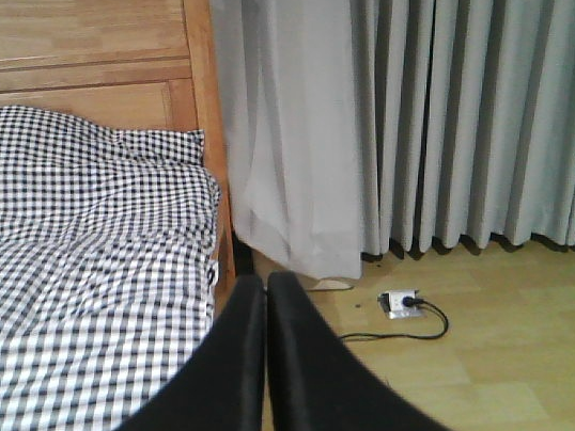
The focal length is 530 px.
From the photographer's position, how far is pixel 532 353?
1483 millimetres

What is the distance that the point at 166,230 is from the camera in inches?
39.85

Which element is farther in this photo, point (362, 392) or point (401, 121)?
point (401, 121)

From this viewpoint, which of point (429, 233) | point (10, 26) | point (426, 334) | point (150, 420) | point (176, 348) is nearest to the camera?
point (150, 420)

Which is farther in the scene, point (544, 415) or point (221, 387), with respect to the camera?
point (544, 415)

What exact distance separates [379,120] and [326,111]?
0.239 m

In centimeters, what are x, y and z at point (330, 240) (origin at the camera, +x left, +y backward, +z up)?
(-13.5, -166.8, -7.8)

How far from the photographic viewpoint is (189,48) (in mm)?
1332

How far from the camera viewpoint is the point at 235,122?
60.59 inches

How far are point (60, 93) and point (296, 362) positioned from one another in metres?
1.441

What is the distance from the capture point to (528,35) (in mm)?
1643

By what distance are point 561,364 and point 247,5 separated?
125.8 cm

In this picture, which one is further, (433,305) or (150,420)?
(433,305)

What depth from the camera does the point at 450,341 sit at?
153.4 centimetres

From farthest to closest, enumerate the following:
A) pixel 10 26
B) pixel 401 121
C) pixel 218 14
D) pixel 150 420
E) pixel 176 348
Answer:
pixel 401 121, pixel 218 14, pixel 10 26, pixel 176 348, pixel 150 420

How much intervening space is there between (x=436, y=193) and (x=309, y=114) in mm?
560

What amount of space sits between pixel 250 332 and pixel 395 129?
1655mm

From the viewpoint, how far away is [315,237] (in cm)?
165.6

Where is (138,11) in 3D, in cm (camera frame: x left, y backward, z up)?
(37.4, -129.2, 51.4)

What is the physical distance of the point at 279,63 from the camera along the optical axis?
4.717ft

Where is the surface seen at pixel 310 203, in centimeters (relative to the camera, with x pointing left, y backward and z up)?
(-7.0, -161.3, 3.8)

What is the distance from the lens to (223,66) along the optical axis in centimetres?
148.6

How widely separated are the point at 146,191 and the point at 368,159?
0.784 m
